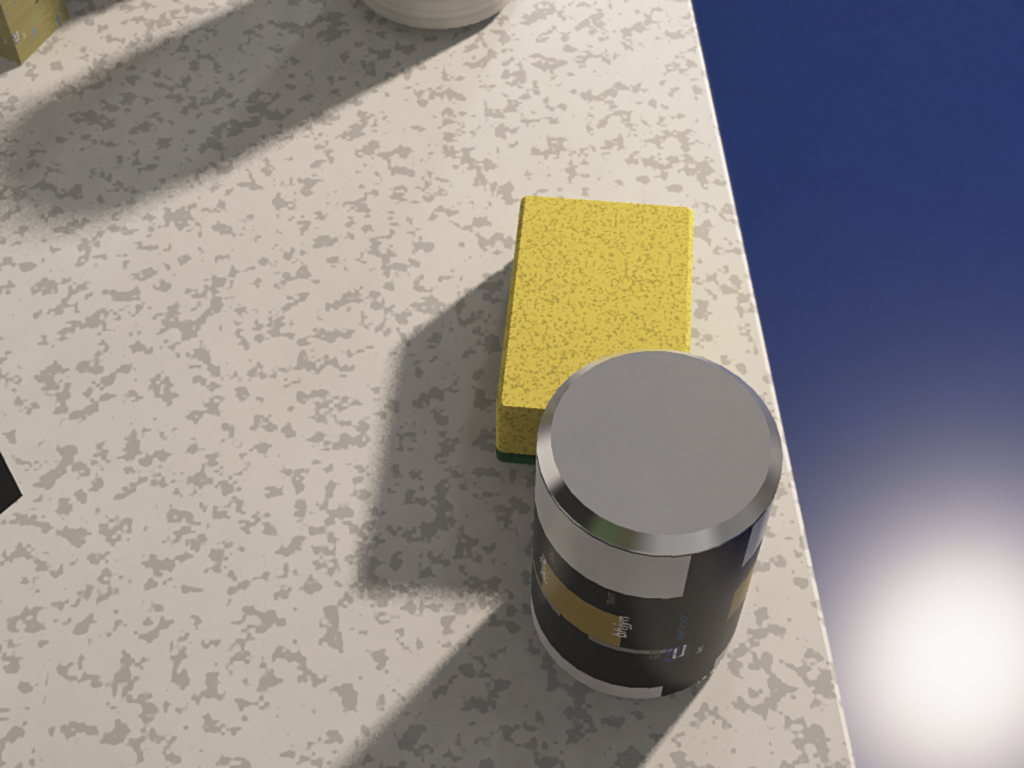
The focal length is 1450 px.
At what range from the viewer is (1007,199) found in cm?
186.6

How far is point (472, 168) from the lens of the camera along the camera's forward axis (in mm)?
651

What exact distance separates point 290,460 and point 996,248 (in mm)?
1448

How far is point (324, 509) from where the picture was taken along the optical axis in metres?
0.547

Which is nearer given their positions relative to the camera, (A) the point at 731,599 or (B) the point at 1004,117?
(A) the point at 731,599

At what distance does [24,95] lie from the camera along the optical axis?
26.62 inches

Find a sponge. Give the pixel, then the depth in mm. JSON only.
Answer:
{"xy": [587, 300], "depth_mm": 560}

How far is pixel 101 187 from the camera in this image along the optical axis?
25.29 inches

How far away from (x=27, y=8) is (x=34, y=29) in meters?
0.012

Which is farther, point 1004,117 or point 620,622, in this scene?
point 1004,117

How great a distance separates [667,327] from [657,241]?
0.142 feet

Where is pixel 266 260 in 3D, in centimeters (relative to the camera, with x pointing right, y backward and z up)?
(-10.4, -61.8, 5.3)

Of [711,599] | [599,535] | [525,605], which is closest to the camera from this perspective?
[599,535]

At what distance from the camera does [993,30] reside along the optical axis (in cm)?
205.5

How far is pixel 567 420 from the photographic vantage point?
43.8 cm

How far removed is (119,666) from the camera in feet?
1.671

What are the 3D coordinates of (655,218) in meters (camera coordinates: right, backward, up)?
(0.058, -0.585, 0.067)

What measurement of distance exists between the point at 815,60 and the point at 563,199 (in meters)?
1.527
